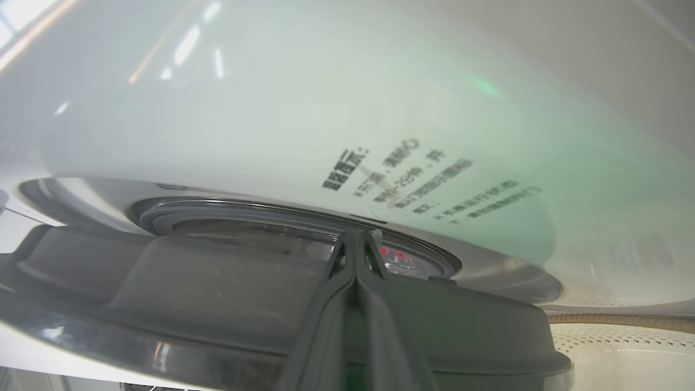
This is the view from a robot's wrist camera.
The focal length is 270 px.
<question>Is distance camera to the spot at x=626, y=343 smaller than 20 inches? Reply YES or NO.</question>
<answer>YES</answer>
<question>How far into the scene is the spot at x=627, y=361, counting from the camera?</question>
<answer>12 inches</answer>
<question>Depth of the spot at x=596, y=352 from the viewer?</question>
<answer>13 inches</answer>
